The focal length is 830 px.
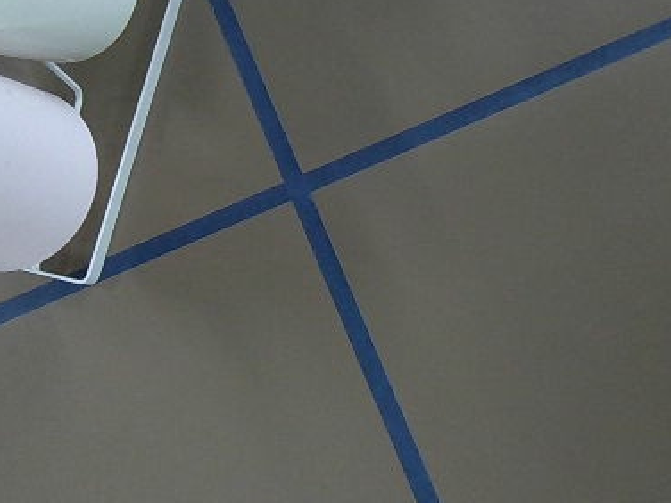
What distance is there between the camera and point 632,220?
39.7 centimetres

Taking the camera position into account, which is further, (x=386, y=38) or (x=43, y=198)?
(x=386, y=38)

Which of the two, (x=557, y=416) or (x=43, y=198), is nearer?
(x=43, y=198)

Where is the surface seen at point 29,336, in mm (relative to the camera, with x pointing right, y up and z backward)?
(-151, -42, -412)

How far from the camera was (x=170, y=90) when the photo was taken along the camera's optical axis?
0.418 m

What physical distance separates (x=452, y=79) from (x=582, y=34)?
0.068 meters

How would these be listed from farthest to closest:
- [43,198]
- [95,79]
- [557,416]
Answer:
[95,79]
[557,416]
[43,198]

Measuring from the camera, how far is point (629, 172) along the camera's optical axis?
39.9 cm

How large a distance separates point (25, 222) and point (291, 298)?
142 millimetres

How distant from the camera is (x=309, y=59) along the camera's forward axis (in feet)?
1.359

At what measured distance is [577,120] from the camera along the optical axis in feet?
1.320

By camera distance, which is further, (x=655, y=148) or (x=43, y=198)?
(x=655, y=148)

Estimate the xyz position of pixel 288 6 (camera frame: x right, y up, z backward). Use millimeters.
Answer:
(-24, 125, -417)

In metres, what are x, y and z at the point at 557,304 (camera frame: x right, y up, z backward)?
(0.105, -0.025, -0.396)

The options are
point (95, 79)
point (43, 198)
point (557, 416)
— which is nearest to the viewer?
point (43, 198)

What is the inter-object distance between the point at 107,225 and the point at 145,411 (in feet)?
0.303

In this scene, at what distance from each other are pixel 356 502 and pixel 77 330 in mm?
158

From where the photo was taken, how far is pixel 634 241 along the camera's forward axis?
396mm

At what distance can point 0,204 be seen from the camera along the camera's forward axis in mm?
285

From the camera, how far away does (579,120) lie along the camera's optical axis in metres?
0.402

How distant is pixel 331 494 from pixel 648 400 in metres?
0.154

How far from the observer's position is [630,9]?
1.330ft

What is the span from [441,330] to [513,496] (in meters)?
0.082
